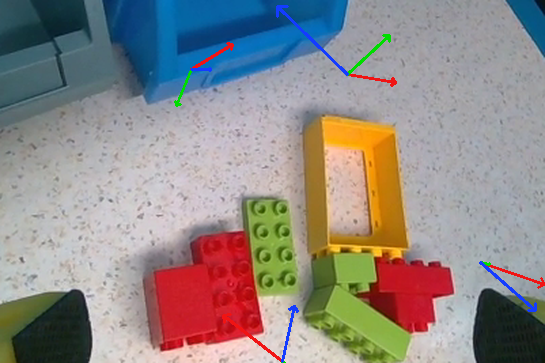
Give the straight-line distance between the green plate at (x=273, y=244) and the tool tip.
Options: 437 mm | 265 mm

265 mm

